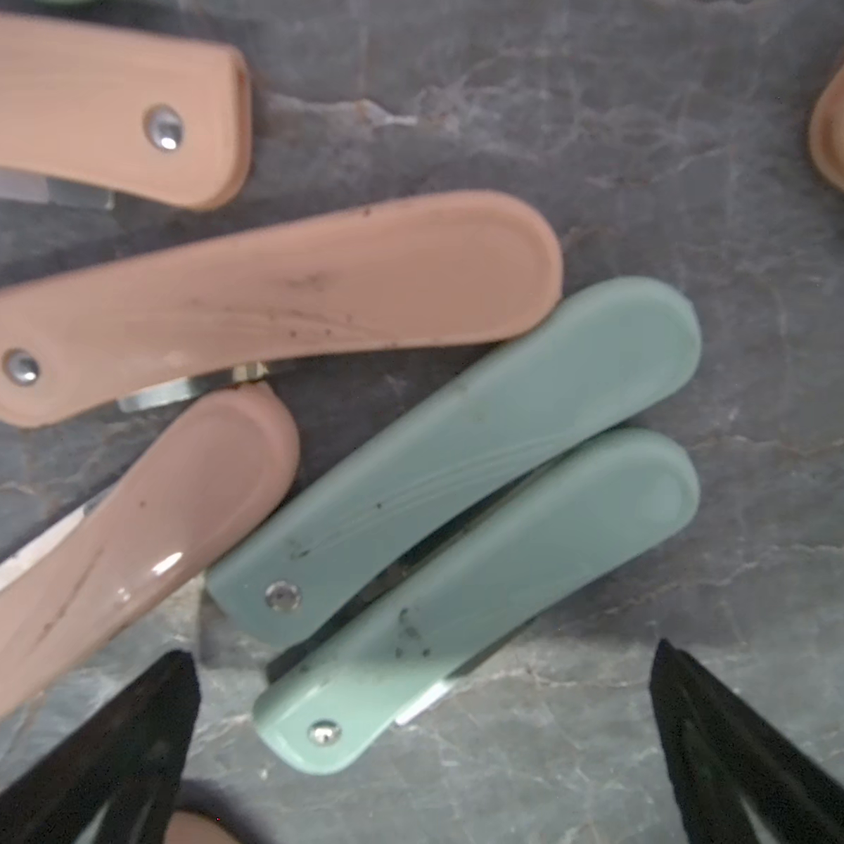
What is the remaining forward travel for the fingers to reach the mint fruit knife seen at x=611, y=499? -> Around 1.0 cm.
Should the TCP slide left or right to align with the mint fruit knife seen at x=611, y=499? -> Right.
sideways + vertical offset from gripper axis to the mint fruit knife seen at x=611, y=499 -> 3.5 cm right; 3.5 cm up.
